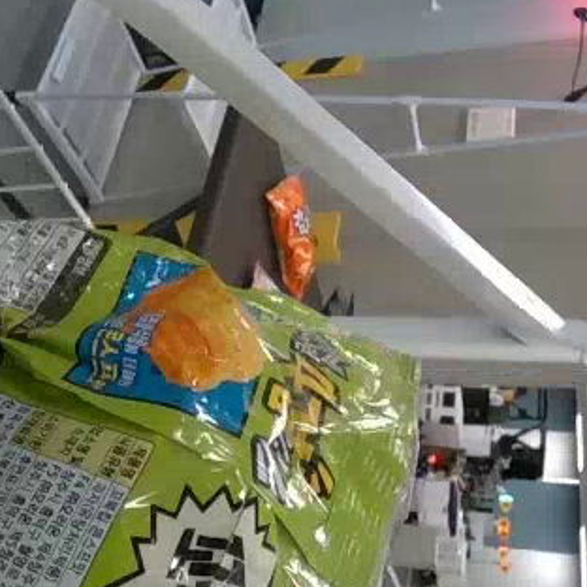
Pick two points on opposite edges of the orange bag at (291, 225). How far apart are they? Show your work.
Real size ≈ 23.7 cm
Edge pixels: (282, 179), (304, 288)
Size in the image = √((304 - 282)² + (288 - 179)²) = 111 px
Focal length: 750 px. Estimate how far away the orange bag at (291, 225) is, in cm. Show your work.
Depth = focal length × real size / size in the image = 750 × 23.7 / 111 = 160.1 cm
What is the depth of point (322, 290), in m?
1.920
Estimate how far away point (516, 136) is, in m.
1.749
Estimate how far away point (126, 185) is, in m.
2.188
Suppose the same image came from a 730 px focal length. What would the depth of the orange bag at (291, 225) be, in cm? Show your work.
Depth = focal length × real size / size in the image = 730 × 23.7 / 111 = 155.9 cm
